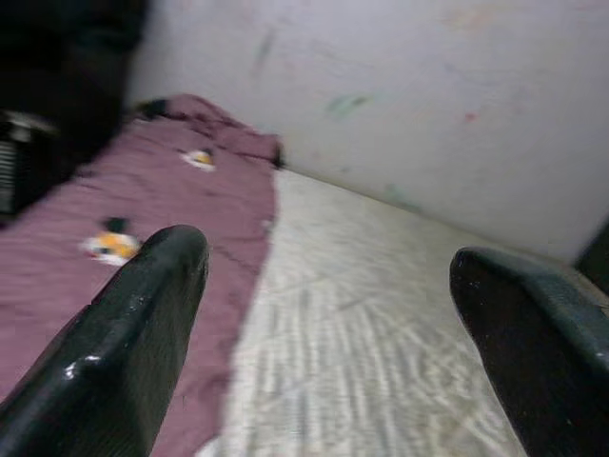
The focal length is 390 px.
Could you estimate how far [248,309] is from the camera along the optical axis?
0.67 metres

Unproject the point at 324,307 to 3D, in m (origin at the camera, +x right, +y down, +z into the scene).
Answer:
(0.032, 0.157, 0.755)

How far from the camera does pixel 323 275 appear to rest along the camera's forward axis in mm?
857

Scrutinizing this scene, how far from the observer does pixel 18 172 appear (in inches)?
40.04

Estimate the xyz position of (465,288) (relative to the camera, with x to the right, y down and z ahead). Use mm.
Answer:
(40, 15, 97)

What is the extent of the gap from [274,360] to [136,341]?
567 mm

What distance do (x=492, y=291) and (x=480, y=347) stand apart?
16 millimetres

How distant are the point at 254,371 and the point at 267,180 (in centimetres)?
67.0

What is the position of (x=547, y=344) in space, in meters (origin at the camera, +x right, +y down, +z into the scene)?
(0.041, 0.020, 0.067)

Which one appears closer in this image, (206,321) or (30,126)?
(206,321)

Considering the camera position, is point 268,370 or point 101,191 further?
point 101,191

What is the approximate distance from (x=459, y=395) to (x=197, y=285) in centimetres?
70.7

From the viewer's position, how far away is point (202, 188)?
94.3 cm

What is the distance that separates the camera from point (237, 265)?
2.460 ft

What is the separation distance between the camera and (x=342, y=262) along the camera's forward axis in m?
0.94

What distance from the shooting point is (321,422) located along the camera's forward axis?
1.737ft

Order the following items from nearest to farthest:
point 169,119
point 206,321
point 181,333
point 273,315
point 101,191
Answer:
point 181,333 < point 206,321 < point 273,315 < point 101,191 < point 169,119

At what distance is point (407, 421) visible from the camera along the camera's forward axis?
1.920 feet

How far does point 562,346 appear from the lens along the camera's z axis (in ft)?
0.21

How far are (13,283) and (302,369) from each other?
1.407 feet

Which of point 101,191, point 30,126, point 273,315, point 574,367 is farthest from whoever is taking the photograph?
point 30,126

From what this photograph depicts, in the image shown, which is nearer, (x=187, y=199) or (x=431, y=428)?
(x=431, y=428)

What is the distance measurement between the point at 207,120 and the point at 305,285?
0.70 m
